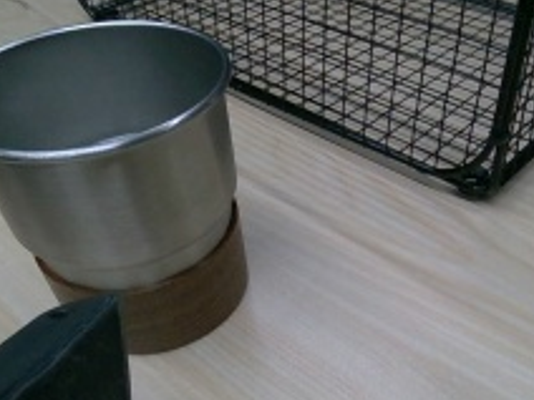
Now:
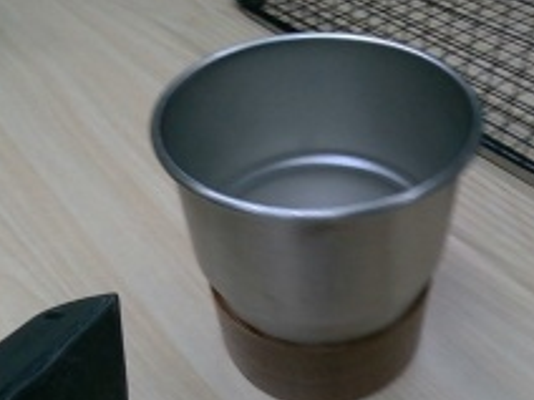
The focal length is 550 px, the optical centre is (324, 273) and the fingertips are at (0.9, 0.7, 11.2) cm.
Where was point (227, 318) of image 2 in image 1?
[53, 282]
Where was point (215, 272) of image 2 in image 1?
[29, 236]
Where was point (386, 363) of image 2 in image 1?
[204, 304]
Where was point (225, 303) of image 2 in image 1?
[47, 267]
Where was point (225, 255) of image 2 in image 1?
[31, 212]
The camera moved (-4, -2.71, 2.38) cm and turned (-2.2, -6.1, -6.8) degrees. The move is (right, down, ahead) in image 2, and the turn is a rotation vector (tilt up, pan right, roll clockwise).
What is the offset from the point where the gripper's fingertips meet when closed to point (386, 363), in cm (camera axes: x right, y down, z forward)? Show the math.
Match in image 1: (204, 304)
Lens distortion: small
With the camera's turn undone = (204, 304) rotated by (2.2, 6.1, 6.8) degrees = (263, 272)
Disparity in x = 263 − 386 = -123 px
Pixels from centre = 263 − 324 = -61 px
Depth = (focal length × move right − pixels from centre × move ahead) / disparity = (550 × (-4) − (-61) × 2.38) / (-123) = (-2200 − (-145.18)) / (-123) = -2054.82 / (-123) = 16.7 cm
Right of the camera = (x − centre x) × depth / focal length = (386 − 324) × 16.7 / 550 = 1.9 cm
Down from the camera = (y − centre y) × depth / focal length = (363 − 273) × 16.7 / 550 = 2.7 cm
From the fingertips = (right, down, depth) − fingertips = (1.9, 2.7, 16.7) − (0.9, 0.7, 11.2) = (1.0, 2.0, 5.5) cm
Between the fingers? no
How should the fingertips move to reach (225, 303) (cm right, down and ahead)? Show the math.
Match in image 1: (47, 267)
Lens distortion: small
With the camera's turn undone = (47, 267) rotated by (2.2, 6.1, 6.8) degrees = (120, 219)
Disparity in x = 120 − 225 = -105 px
Pixels from centre = 120 − 324 = -204 px
Depth = (focal length × move right − pixels from centre × move ahead) / disparity = (550 × (-4) − (-204) × 2.38) / (-105) = (-2200 − (-485.52)) / (-105) = -1714.48 / (-105) = 16.3 cm
Right of the camera = (x − centre x) × depth / focal length = (225 − 324) × 16.3 / 550 = -2.9 cm
Down from the camera = (y − centre y) × depth / focal length = (303 − 273) × 16.3 / 550 = 0.9 cm
From the fingertips = (right, down, depth) − fingertips = (-2.9, 0.9, 16.3) − (0.9, 0.7, 11.2) = (-3.8, 0.2, 5.1) cm
Between the fingers? no
